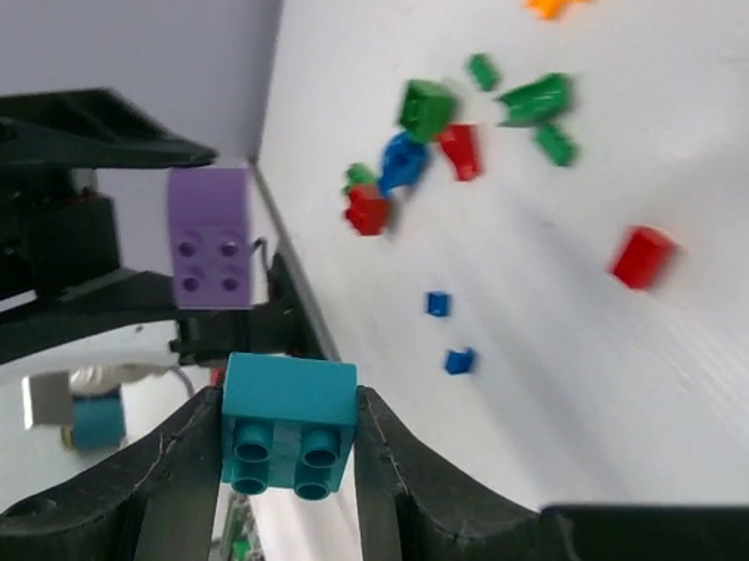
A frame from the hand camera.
### In this gripper camera view, is the purple brick at (x=207, y=211) too wide to fit between fingers that open to 0.6 inches?
yep

### With the purple brick at (x=207, y=211) as the reference, is the light blue brick at (x=290, y=409) down or up on screen?
down

### What is the depth of the light blue brick at (x=290, y=409) relative to the purple brick at (x=207, y=211), as seen from the camera: farther or closer?
closer

### Does the purple brick at (x=207, y=211) have to shift right or left so it's in the horizontal middle of the photo?
right

